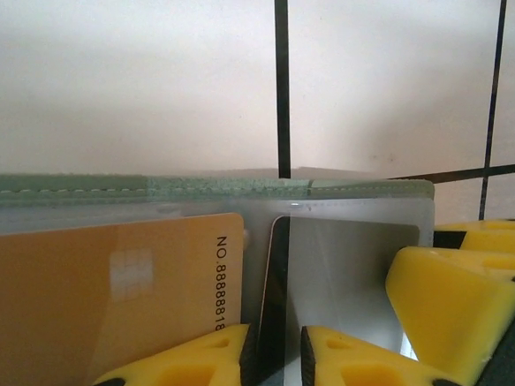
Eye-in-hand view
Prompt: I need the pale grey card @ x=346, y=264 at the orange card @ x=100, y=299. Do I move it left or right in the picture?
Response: left

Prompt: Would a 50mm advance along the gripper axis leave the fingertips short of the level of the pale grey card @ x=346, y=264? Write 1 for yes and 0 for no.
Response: 0

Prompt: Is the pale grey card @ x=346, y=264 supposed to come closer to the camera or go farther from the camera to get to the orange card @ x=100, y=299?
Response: closer

